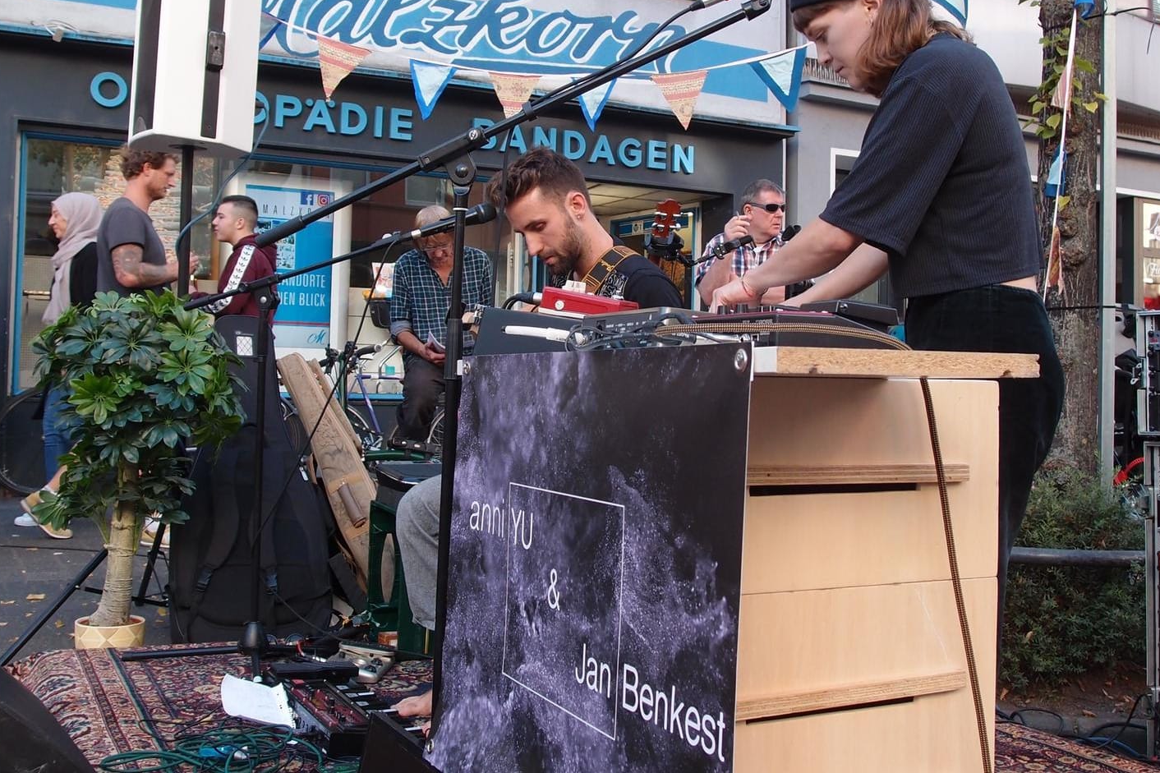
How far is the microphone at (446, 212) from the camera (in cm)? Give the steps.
Opposite edges: (411, 227), (500, 215)
True size across the view ≈ 24.6 cm
Size in the image = √((500 - 411)² + (227 - 215)²) = 90 px
Focal length ≈ 1110 px
Depth = focal length · true size / size in the image = 1110 · 24.6 / 90 = 303.4 cm
